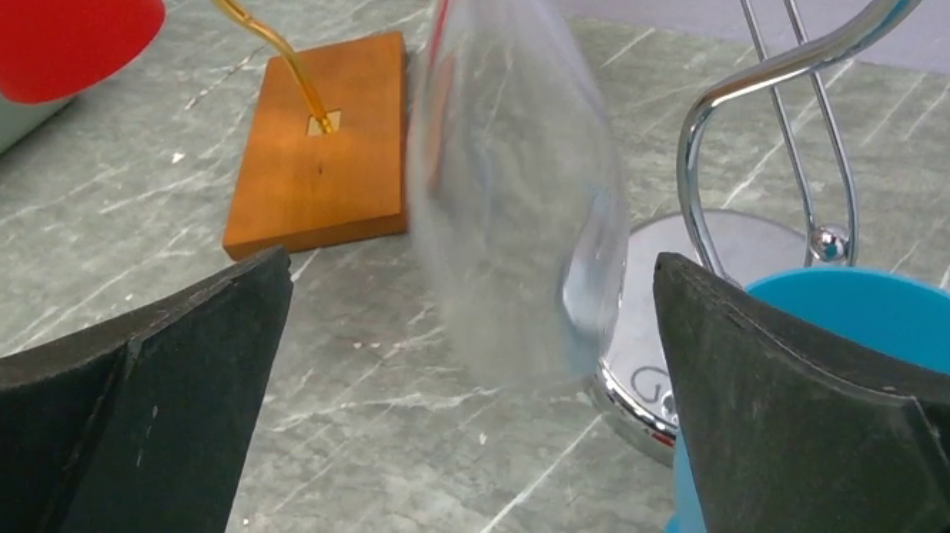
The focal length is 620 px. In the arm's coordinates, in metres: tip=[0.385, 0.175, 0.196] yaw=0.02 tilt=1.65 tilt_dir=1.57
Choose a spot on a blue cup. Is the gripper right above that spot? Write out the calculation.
Blue cup: pixel (903, 318)
Going straight down, the gripper lands at: (550, 512)
Gap right in the image ≈ 0.105 m
Gap up in the image ≈ -0.007 m (measured parallel to the ground, though from here the point appears above the landing spot)
Image right, in the arm's axes = (cos(yaw), sin(yaw)) = (cos(0.02), sin(0.02)) = (1.000, 0.020)
Image up, in the arm's axes = (-sin(yaw), cos(yaw)) = (-0.020, 1.000)
Move = gap right * image right + gap up * image up = 0.105 * (1.000, 0.020) + (-0.007) * (-0.020, 1.000) = (0.105, -0.005) m
New position = tip + move = (0.385, 0.175) + (0.105, -0.005) = (0.490, 0.170) m
Length of the move = sqrt(0.105^2 + (-0.005)^2) = 0.105 m
Lined up (within 0.02 m)? 0.105 >= 0.02, so no
